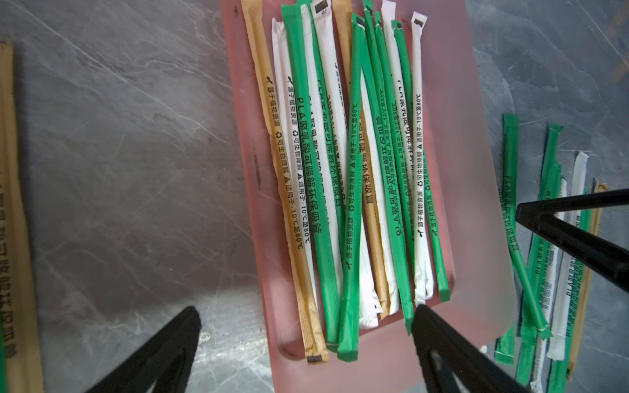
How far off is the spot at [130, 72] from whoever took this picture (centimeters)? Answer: 13.4 centimeters
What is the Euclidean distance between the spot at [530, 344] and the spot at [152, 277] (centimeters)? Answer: 35.0 centimeters
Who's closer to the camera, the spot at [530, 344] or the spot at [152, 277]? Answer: the spot at [152, 277]
